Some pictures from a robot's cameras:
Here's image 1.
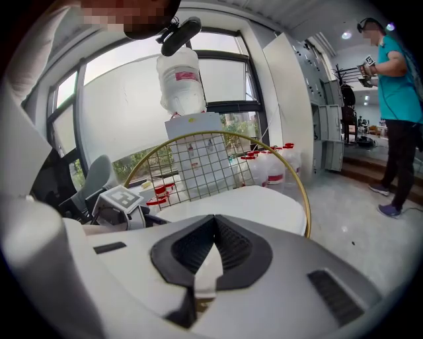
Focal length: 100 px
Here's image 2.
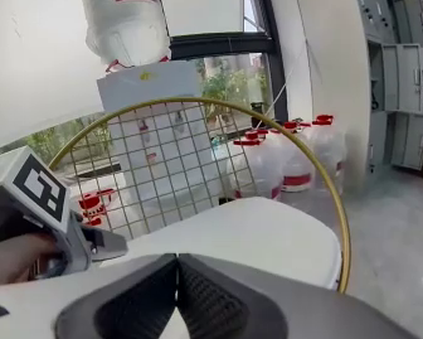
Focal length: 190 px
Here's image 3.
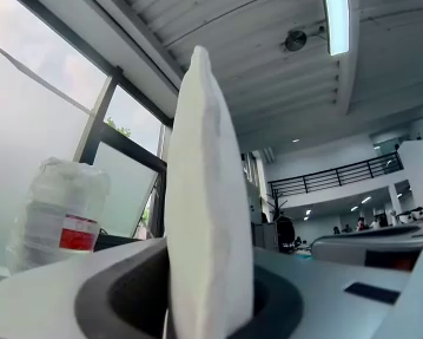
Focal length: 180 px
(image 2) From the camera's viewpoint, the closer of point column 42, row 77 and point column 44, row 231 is point column 44, row 231.
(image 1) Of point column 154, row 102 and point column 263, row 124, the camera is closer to point column 154, row 102.
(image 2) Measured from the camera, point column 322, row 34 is 964 mm away.
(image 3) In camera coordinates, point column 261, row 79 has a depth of 1913 mm.
